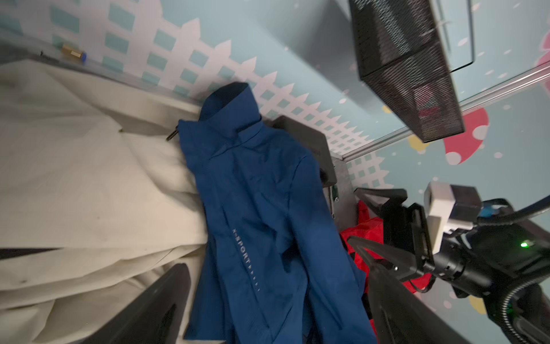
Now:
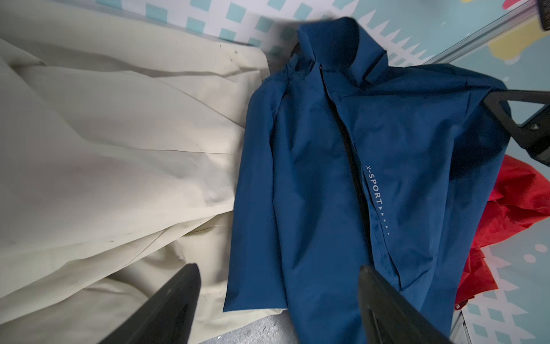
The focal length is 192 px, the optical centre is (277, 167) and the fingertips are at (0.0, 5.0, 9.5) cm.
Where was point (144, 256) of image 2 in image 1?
[158, 266]
